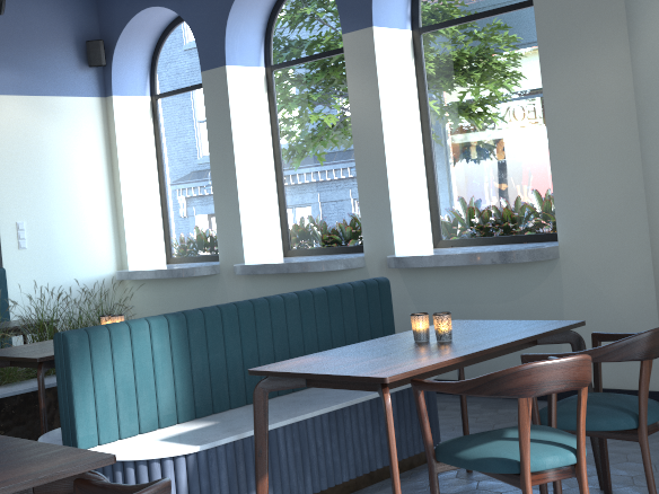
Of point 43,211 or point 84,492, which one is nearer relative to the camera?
point 84,492

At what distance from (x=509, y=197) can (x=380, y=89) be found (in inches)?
47.7

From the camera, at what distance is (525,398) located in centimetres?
338

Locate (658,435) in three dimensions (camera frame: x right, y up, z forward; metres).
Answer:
(1.73, -1.00, 5.52)

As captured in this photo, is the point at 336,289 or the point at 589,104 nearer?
the point at 336,289

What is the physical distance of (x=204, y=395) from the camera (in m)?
4.68

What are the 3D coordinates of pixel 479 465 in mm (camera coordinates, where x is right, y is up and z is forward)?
(506, -743, 3512)

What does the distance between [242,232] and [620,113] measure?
3.42 metres

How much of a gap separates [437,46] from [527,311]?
7.11 feet

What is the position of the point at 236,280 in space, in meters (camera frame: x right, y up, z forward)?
(-0.80, -0.28, 8.52)

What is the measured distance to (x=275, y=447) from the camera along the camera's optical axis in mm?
4435

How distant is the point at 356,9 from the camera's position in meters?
7.41

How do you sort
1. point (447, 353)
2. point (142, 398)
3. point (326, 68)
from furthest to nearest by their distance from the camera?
point (326, 68) → point (142, 398) → point (447, 353)

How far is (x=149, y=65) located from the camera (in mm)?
9747

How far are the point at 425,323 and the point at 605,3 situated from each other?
286 centimetres

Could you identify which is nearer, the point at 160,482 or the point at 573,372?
the point at 160,482

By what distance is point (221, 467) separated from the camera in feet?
13.8

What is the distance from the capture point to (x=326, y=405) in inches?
186

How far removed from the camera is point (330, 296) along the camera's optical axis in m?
5.38

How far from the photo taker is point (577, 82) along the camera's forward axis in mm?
6335

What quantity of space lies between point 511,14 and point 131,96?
4060mm

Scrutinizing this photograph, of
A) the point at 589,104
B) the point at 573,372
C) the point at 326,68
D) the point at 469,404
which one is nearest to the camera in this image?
the point at 573,372

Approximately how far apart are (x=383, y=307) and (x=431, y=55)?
265 centimetres
